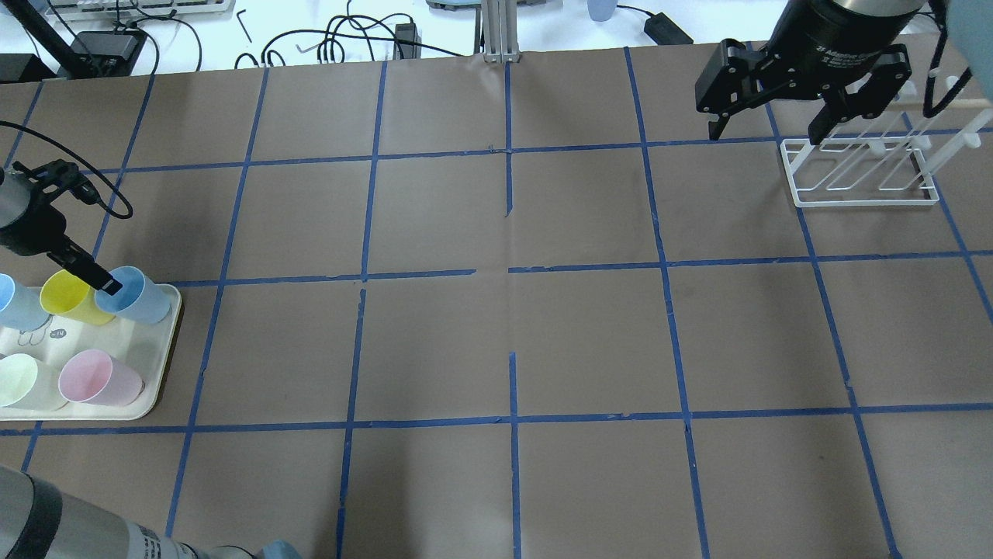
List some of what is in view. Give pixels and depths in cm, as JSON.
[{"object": "blue cup on desk", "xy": [599, 10], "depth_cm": 118.4}, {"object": "pale green plastic cup", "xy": [26, 382], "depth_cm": 79.6}, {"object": "black power adapter", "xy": [659, 28], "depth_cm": 116.8}]
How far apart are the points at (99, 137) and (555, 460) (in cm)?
104.5
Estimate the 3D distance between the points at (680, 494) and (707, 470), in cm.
5.0
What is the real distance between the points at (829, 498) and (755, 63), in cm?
59.9
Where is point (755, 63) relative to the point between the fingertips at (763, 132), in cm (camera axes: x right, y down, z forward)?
-4.8, -3.1, -8.5
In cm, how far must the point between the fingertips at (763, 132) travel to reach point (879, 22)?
16.3
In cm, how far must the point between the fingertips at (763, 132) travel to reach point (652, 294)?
38.3
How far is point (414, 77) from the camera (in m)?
1.068
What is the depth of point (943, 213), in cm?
88.4
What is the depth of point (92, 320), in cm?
86.9
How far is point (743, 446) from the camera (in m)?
0.751
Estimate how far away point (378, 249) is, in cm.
91.3
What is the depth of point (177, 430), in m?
0.802
